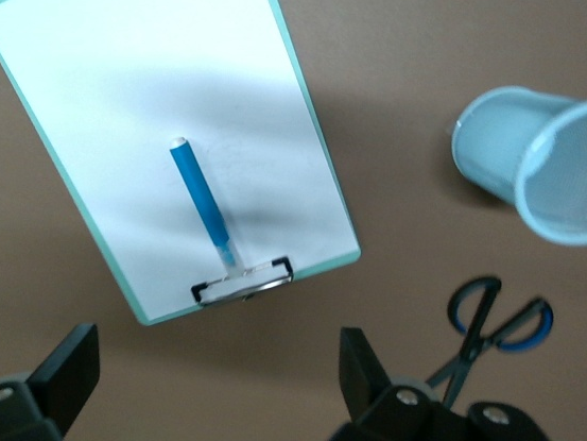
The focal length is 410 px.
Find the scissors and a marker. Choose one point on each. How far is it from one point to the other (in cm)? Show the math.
Scissors: pixel (475, 344), depth ≈ 39.1 cm
Marker: pixel (182, 153), depth ≈ 33.5 cm
Gap in the image plane ≈ 32.5 cm
Depth gap = 39.1 - 33.5 = 5.6 cm
Straight-line distance = sqrt(gap in the image plane^2 + depth gap^2) = sqrt(32.5^2 + 5.6^2) = 33.0 cm
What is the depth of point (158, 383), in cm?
42.6
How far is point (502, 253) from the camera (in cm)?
36.6
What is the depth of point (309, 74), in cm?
32.4
